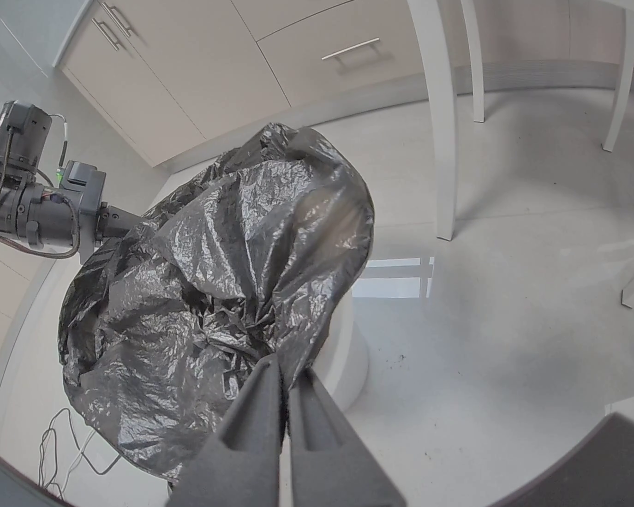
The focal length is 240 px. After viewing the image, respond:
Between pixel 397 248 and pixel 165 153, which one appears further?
pixel 165 153

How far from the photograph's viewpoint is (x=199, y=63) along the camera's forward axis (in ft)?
1.726

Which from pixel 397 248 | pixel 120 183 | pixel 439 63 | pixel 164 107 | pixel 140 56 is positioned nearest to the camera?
pixel 439 63

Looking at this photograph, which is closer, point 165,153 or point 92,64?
point 92,64

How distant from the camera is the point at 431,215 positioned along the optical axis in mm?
422

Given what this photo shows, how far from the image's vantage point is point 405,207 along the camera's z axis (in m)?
0.452

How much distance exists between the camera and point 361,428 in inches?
11.24

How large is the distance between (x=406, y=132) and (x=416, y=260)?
0.375 m

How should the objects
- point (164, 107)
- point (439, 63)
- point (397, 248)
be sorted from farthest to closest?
point (164, 107) > point (397, 248) > point (439, 63)

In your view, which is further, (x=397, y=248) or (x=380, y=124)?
(x=380, y=124)

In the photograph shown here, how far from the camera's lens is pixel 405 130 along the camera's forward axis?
0.573m

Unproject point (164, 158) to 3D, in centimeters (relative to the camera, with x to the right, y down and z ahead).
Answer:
(-68.7, -42.8, 89.1)

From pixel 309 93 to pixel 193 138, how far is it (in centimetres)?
50.2

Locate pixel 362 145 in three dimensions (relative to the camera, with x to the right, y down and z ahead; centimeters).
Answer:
(12.8, -28.7, 60.4)

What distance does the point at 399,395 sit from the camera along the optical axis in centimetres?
29.4

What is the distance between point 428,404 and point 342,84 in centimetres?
72.5

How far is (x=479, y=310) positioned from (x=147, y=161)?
1.301 meters

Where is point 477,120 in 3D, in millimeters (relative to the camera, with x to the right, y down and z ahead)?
(414, -316, 492)

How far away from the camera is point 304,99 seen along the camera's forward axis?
62.5 cm

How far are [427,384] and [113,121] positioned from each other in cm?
132.4

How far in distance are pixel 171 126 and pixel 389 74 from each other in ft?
2.592

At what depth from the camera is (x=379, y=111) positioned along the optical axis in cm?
66.5

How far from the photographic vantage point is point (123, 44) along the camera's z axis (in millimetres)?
432
